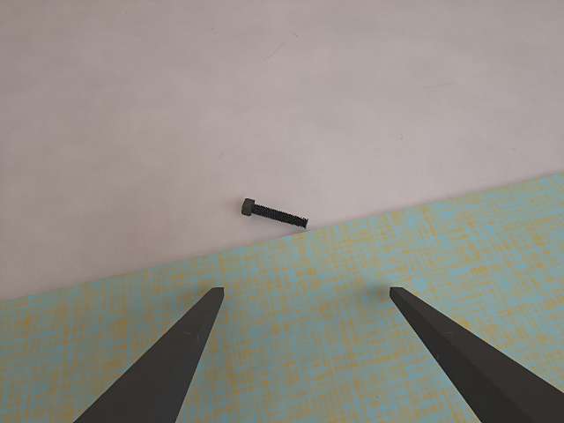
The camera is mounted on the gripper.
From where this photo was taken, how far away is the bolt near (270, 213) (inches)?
Around 5.1 inches.

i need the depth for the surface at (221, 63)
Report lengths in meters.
Roughly 0.188 meters.

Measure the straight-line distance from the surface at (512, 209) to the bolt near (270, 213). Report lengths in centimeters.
It's about 11.4 centimeters.

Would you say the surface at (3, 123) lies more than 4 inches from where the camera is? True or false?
True.

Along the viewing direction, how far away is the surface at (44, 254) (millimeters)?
Depth: 126 millimeters.

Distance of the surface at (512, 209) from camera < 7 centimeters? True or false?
False.

